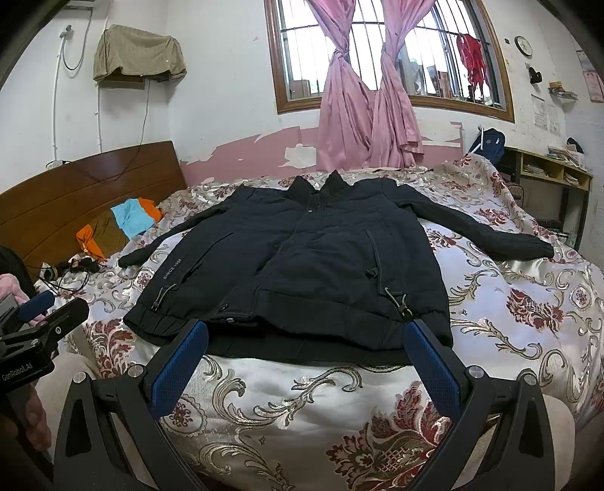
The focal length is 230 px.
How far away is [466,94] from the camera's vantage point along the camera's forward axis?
37.04 inches

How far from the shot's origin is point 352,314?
184mm

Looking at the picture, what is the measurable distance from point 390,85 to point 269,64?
2.410ft

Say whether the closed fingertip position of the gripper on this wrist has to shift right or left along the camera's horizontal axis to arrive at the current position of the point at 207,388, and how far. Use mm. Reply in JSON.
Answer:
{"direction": "left", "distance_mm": 92}

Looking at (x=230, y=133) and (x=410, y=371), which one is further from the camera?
(x=230, y=133)

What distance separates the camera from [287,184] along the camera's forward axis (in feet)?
3.39

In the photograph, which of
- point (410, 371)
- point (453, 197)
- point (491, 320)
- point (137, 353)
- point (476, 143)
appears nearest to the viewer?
point (410, 371)

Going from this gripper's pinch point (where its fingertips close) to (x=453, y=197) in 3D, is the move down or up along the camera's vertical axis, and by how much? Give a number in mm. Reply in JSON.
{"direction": "up", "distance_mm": 277}

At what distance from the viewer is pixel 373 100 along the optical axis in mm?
1061

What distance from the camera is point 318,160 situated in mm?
1296

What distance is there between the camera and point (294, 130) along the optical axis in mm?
1249

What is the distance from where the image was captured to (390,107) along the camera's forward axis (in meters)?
1.03

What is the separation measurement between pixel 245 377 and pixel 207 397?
43mm

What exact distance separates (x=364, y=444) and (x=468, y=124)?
1630 millimetres

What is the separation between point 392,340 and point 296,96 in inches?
57.90

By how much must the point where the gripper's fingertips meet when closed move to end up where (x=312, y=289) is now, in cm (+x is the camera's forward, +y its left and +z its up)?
(7.5, -0.7, 0.6)

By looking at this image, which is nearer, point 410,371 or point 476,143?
point 410,371

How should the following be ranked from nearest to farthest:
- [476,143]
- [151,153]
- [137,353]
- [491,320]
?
[491,320]
[137,353]
[476,143]
[151,153]

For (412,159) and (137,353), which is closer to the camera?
(137,353)

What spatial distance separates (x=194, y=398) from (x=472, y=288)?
344 mm

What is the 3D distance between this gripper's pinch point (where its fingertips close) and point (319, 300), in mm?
67

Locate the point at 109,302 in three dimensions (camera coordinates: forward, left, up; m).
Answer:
(0.327, 0.377, -0.093)

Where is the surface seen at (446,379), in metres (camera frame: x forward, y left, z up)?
(0.064, -0.053, -0.046)

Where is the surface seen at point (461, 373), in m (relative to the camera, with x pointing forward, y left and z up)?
(0.062, -0.058, -0.043)

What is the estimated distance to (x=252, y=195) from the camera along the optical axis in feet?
2.07

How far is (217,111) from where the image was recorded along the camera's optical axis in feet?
4.08

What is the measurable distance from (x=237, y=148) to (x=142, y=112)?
81.6 centimetres
